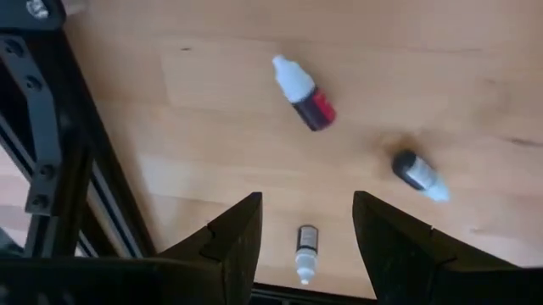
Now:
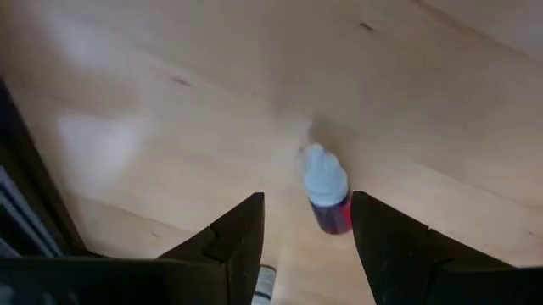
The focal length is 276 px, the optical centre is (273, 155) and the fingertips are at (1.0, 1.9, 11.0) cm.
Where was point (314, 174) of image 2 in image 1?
[282, 75]
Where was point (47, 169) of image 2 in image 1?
[125, 176]
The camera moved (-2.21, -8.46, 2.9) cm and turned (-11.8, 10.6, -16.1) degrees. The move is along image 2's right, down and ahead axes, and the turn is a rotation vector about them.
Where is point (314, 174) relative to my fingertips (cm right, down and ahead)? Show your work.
Match in image 1: (282, 75)
Lens distortion: small
Corrected for the turn = (282, 75) rotated by (11.8, -10.6, 16.1) degrees = (262, 8)
Shift in y = 8 − 174 = -166 px
Pixels from centre = 8 − 155 = -147 px
Depth = (focal length × move down − pixels from centre × move ahead) ÷ shift = (276 × (-8.46) − (-147) × 2.9) ÷ (-166) = (-2334.96 − (-426.3)) ÷ (-166) = -1908.66 ÷ (-166) = 11.5 cm
Right of the camera = (x − centre x) × depth ÷ focal length = (314 − 273) × 11.5 ÷ 276 = 1.7 cm
Down from the camera = (y − centre y) × depth ÷ focal length = (174 − 155) × 11.5 ÷ 276 = 0.8 cm
Offset = (right, down, depth) − fingertips = (1.7, 0.8, 11.5) − (1.0, 1.9, 11.0) = (0.7, -1.1, 0.5) cm
Between the fingers? maybe
